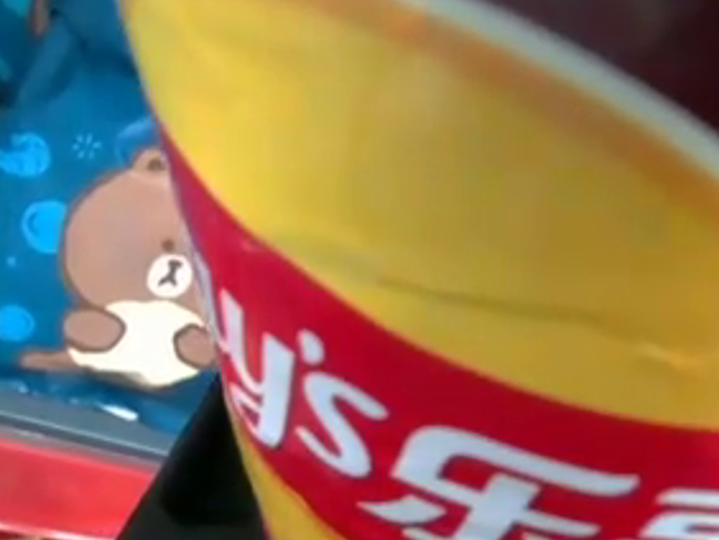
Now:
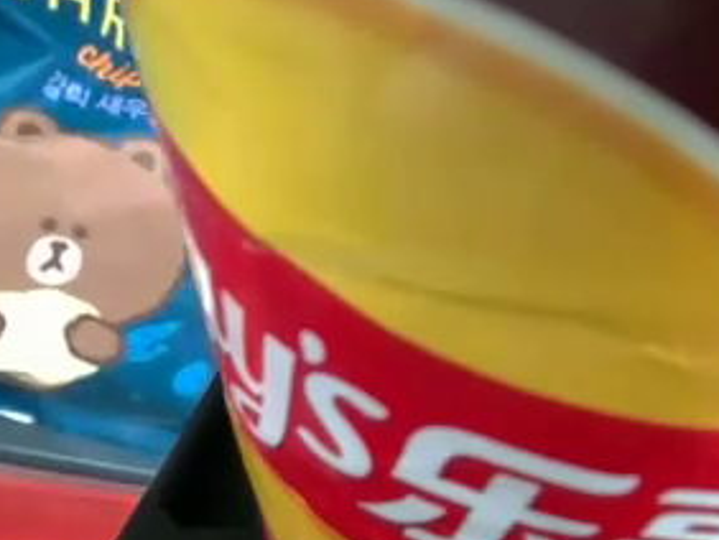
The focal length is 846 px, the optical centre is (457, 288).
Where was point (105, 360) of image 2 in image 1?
[205, 365]
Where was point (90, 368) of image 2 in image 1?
[191, 371]
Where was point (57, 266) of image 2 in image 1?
[172, 281]
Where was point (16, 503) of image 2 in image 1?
[120, 490]
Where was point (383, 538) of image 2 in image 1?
on the gripper
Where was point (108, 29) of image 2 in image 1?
hidden
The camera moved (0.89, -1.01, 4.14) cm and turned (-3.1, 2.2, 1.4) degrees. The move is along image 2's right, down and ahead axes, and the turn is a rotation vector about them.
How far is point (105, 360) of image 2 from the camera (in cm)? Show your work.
Same point in image 1: (205, 365)
Lens distortion: small
Without the rotation = (205, 365) rotated by (3.1, -2.2, -1.4) degrees = (172, 326)
Disparity in x = 172 − 105 = 67 px
Pixels from centre = 172 − 457 = -285 px
Depth = (focal length × move right − pixels from centre × move ahead) ÷ disparity = (846 × 0.89 − (-285) × 4.14) ÷ 67 = (752.94 − (-1179.9)) ÷ 67 = 1932.84 ÷ 67 = 28.8 cm
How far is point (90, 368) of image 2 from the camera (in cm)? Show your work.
Same point in image 1: (191, 371)
Lens distortion: small
Without the rotation = (191, 371) rotated by (3.1, -2.2, -1.4) degrees = (158, 333)
Disparity in x = 158 − 90 = 68 px
Pixels from centre = 158 − 457 = -299 px
Depth = (focal length × move right − pixels from centre × move ahead) ÷ disparity = (846 × 0.89 − (-299) × 4.14) ÷ 68 = (752.94 − (-1237.86)) ÷ 68 = 1990.8 ÷ 68 = 29.3 cm
